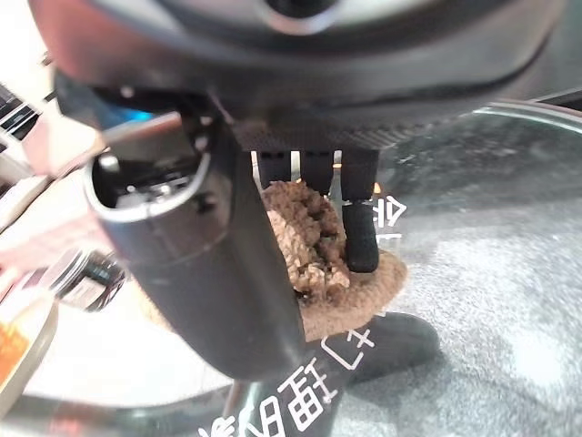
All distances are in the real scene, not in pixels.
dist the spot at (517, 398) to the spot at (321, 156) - 111mm.
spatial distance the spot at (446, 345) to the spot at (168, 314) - 103mm.
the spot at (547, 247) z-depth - 110mm.
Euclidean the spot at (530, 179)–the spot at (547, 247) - 40mm.
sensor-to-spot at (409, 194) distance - 169mm.
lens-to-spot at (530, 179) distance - 131mm.
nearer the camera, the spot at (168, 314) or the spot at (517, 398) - The spot at (168, 314).
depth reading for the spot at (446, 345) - 107mm.
